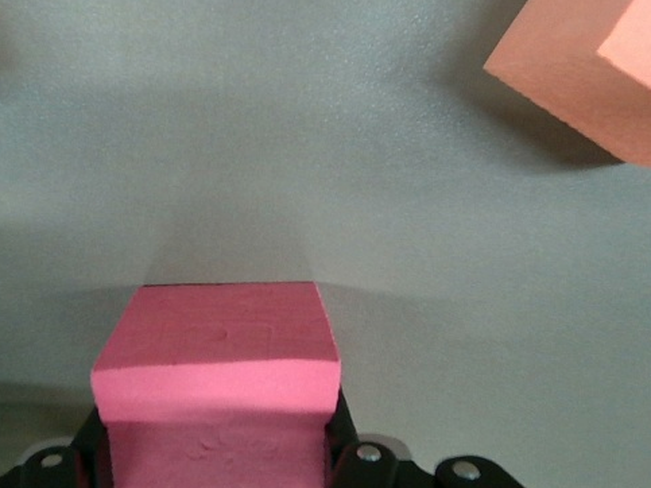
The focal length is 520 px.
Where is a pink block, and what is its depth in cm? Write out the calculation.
Position in the image: (214, 378)
Opposite edges: (99, 409), (333, 409)
Size in pixels = 333 − 99 = 234 px
Real size ≈ 5.5 cm
Depth = focal length × real size / size in pixels = 520 × 5.5 / 234 = 12.2 cm
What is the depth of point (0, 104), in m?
0.17
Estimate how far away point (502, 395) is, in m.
0.19
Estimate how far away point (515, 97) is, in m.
0.17
